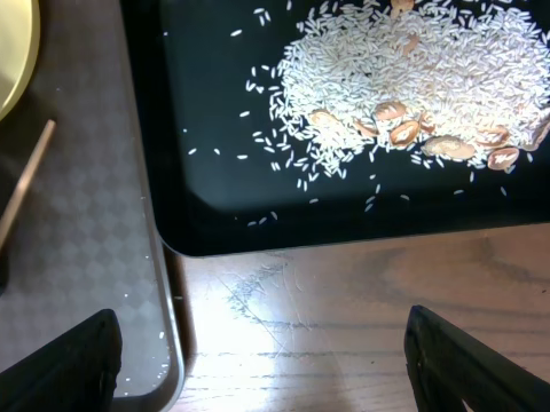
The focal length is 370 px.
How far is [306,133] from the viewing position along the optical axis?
0.25 m

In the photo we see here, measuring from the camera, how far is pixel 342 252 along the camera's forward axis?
0.851 ft

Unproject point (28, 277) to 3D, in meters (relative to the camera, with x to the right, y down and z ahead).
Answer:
(-0.188, 0.055, 0.272)

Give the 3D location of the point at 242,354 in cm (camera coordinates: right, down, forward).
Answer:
(-2.4, 10.9, 27.3)

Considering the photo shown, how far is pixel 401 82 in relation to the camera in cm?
23.7

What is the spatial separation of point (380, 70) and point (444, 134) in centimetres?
5.7

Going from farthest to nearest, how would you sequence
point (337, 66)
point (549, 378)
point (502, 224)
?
point (549, 378)
point (337, 66)
point (502, 224)

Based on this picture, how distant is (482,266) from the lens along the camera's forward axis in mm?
255

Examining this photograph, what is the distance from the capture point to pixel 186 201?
0.840 ft

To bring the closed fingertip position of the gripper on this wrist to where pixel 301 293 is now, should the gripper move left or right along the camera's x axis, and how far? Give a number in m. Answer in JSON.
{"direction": "right", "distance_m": 0.024}

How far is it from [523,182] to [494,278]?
0.07m

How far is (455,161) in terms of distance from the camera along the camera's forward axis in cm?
24.3

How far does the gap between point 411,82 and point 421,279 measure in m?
0.13

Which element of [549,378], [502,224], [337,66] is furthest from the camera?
[549,378]

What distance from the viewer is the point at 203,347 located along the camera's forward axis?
0.27 metres

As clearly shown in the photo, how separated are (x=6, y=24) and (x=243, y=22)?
0.17 metres

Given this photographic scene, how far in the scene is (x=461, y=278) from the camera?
0.26 m

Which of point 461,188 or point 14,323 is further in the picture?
point 14,323

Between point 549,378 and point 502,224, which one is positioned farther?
point 549,378

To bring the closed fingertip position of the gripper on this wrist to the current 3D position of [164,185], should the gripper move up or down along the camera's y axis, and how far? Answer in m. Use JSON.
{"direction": "up", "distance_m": 0.048}

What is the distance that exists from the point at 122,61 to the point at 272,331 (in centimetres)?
21.7

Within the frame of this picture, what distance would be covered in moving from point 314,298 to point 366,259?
0.04 metres

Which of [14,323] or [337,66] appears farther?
[14,323]

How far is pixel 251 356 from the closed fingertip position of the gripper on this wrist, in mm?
194

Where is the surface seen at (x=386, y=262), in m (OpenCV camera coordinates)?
(0.076, 0.039, 0.258)

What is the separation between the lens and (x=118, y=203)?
0.26 meters

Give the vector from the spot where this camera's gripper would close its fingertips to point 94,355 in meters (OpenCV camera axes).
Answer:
(-0.036, 0.000, -0.013)
